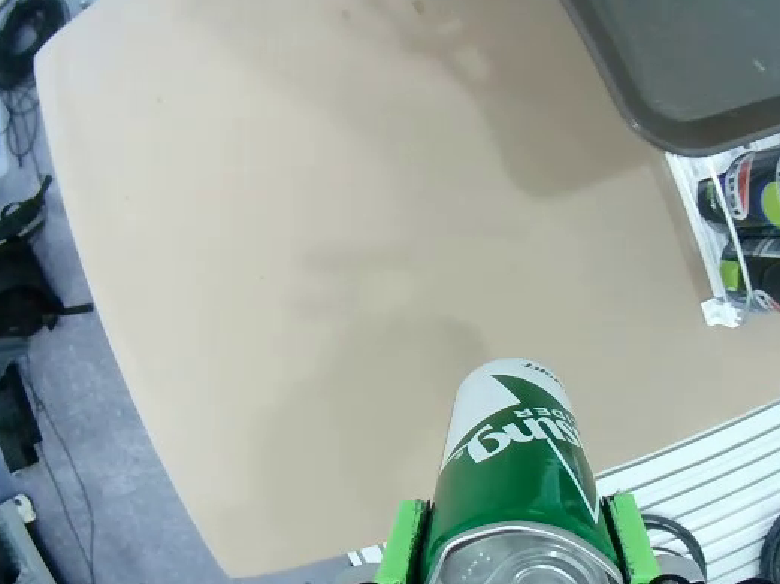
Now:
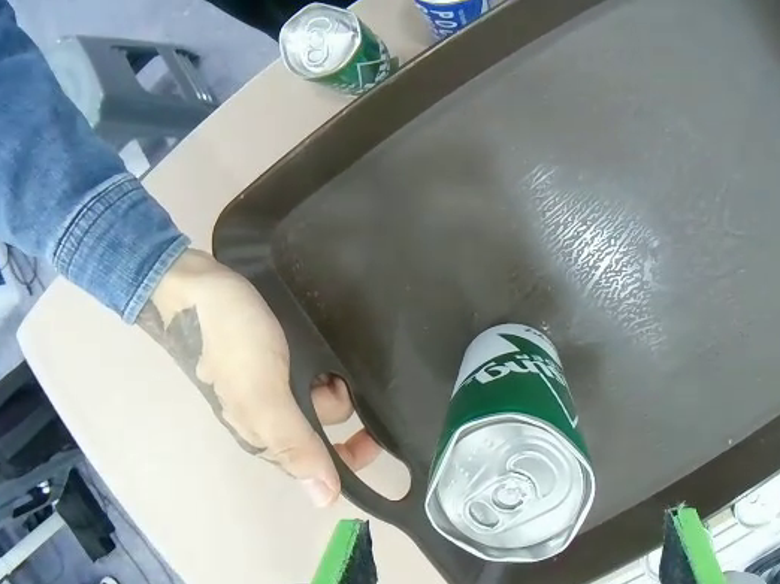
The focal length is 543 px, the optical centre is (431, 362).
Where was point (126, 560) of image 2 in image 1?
[46, 478]
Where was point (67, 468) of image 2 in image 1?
[8, 358]
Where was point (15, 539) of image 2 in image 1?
out of view
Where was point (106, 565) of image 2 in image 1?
[24, 480]
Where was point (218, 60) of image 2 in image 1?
out of view
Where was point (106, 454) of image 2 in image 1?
[89, 189]
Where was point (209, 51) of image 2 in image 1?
out of view
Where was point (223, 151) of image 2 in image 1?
out of view
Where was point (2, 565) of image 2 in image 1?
out of view
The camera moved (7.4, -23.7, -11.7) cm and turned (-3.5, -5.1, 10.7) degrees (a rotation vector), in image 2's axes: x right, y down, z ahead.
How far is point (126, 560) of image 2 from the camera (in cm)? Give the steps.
Match in image 1: (46, 478)
Lens distortion: too large to triangulate
Depth ≈ 178.7 cm
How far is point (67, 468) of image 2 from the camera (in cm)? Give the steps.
Match in image 1: (8, 358)
Lens distortion: too large to triangulate
Depth ≈ 164.3 cm
